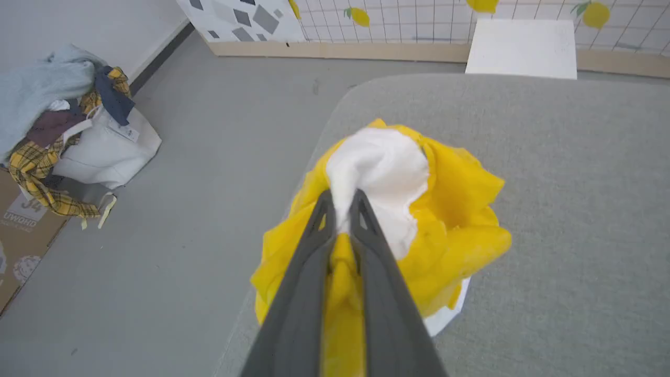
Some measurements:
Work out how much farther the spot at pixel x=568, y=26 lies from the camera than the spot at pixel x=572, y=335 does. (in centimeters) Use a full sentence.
The spot at pixel x=568, y=26 sits deeper in the scene than the spot at pixel x=572, y=335, by 41.8 centimetres.
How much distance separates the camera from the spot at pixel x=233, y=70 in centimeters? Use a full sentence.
Looking through the camera, the spot at pixel x=233, y=70 is about 115.0 centimetres away.
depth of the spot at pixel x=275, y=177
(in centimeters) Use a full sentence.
Looking through the camera, the spot at pixel x=275, y=177 is about 79.5 centimetres away.
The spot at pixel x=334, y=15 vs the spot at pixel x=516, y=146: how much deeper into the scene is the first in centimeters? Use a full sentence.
Relative to the spot at pixel x=516, y=146, the spot at pixel x=334, y=15 is further back by 58.1 centimetres.
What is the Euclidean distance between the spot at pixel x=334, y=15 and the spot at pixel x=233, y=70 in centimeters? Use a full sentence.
The straight-line distance between the spot at pixel x=334, y=15 and the spot at pixel x=233, y=70 is 56.0 centimetres.
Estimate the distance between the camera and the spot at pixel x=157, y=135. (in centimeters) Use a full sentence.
Relative to the camera, the spot at pixel x=157, y=135 sits at a depth of 103.3 centimetres.
